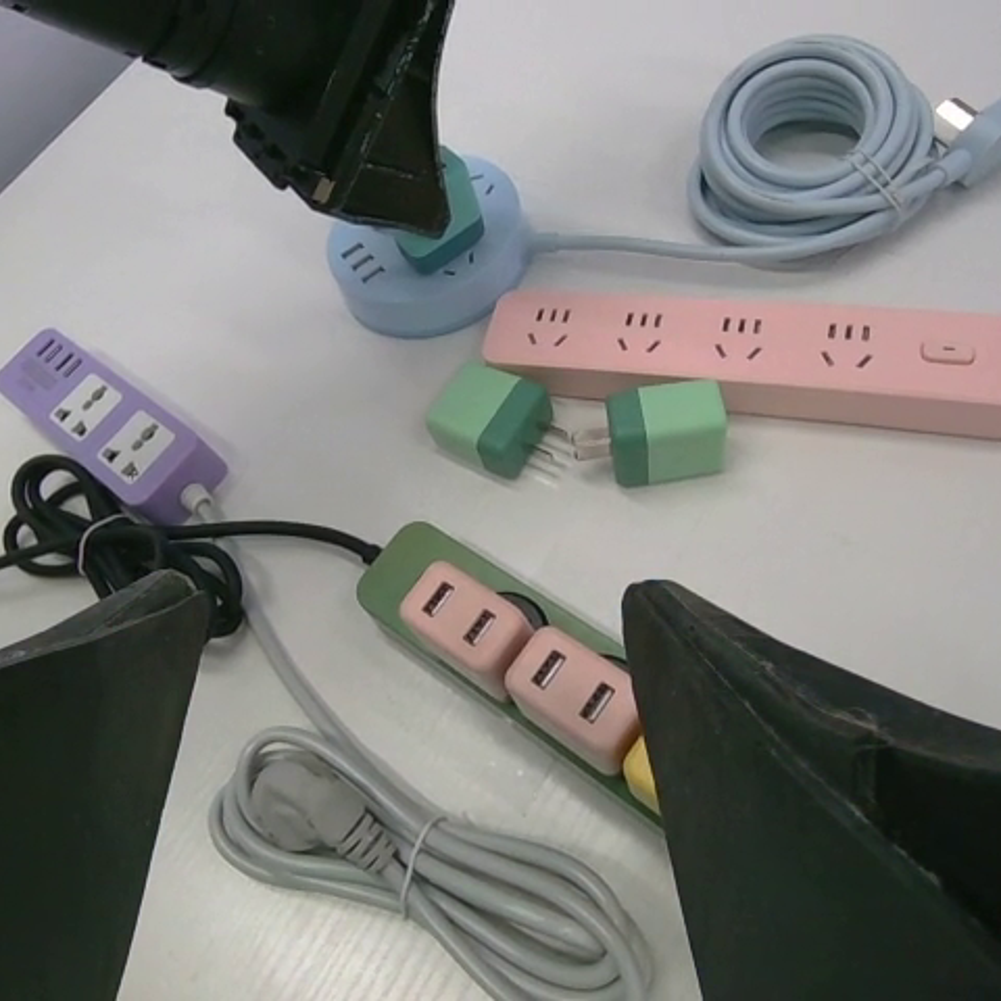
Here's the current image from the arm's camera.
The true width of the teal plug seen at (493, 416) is 5 cm.
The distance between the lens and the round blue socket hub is 41 cm.
